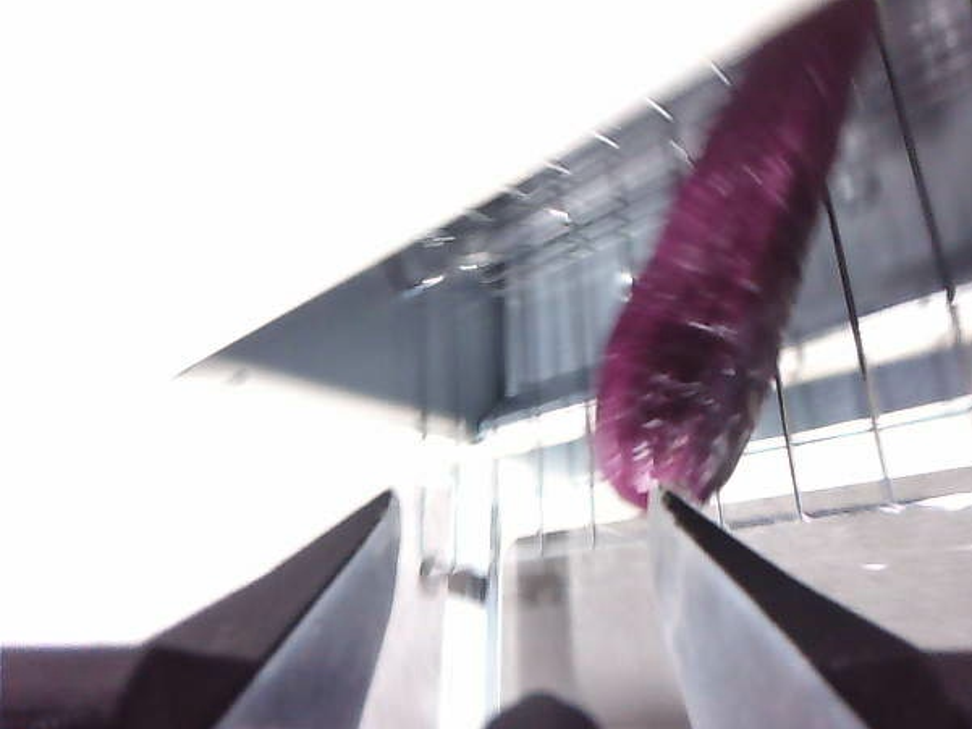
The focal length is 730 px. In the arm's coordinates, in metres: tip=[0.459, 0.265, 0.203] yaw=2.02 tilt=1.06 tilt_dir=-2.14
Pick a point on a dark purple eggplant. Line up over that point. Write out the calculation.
Dark purple eggplant: pixel (691, 351)
Spot straight below the gripper: (900, 635)
Error right in the image ~ 0.005 m (measured parallel to the ground, though from here the point appears left of the landing spot)
Error up in the image ~ 0.054 m
Image right, in the arm's axes = (cos(yaw), sin(yaw)) = (cos(2.02), sin(2.02)) = (-0.434, 0.901)
Image up, in the arm's axes = (-sin(yaw), cos(yaw)) = (-0.901, -0.434)
Move = error right * image right + error up * image up = 0.005 * (-0.434, 0.901) + 0.054 * (-0.901, -0.434) = (-0.051, -0.019) m
New position = tip + move = (0.459, 0.265) + (-0.051, -0.019) = (0.408, 0.246) m
Distance to move = sqrt((-0.051)**2 + (-0.019)**2) = 0.054 m
Lined up before moving (within 0.02 m)? 0.054 >= 0.02, so no
